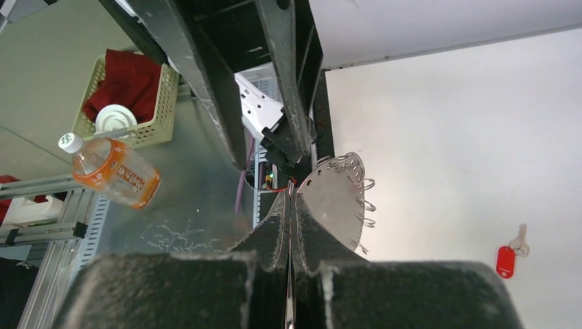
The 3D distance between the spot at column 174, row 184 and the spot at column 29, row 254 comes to 36.0 centimetres.
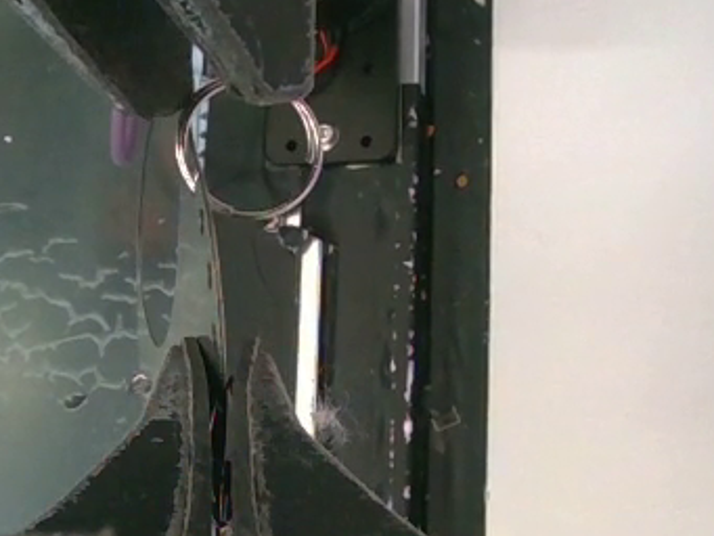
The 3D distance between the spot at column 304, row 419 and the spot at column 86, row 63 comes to 35.2 centimetres.
